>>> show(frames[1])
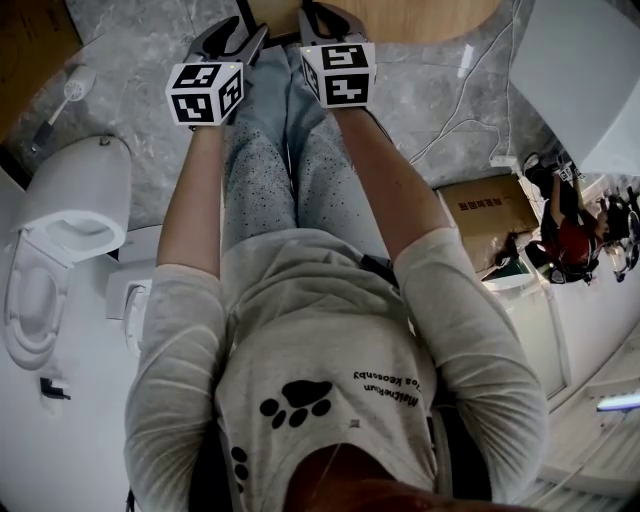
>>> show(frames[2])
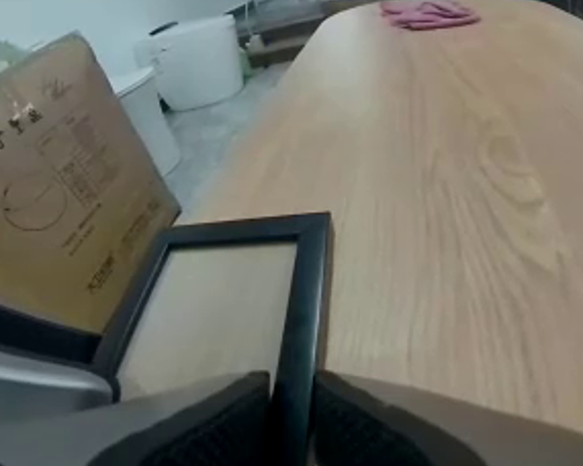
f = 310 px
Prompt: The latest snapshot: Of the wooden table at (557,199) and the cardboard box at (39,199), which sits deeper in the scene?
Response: the cardboard box

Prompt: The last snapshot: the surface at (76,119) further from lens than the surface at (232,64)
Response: no

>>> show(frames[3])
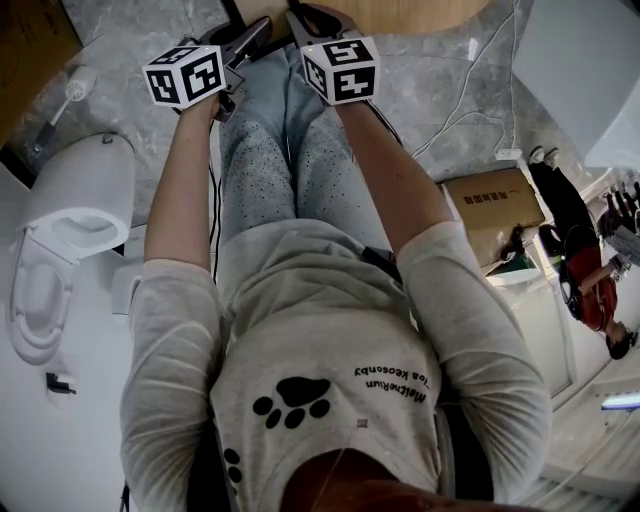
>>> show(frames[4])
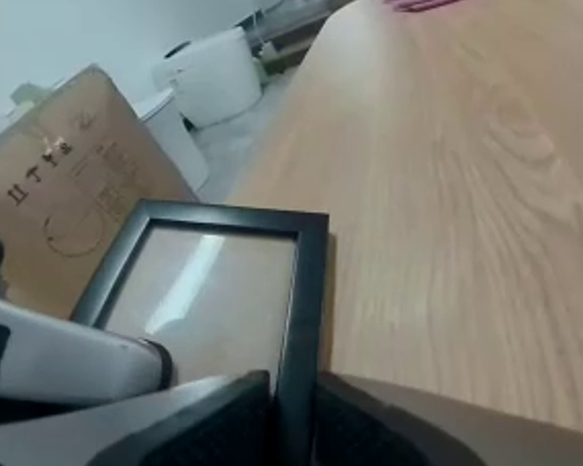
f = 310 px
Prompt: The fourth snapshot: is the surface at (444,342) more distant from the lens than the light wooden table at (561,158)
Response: no

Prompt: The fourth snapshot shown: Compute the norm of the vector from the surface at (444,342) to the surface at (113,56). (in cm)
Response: 205.0 centimetres

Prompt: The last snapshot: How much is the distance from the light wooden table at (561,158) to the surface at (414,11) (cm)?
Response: 41.1 centimetres

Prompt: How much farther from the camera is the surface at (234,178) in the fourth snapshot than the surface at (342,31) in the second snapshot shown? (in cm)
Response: 77.8 centimetres

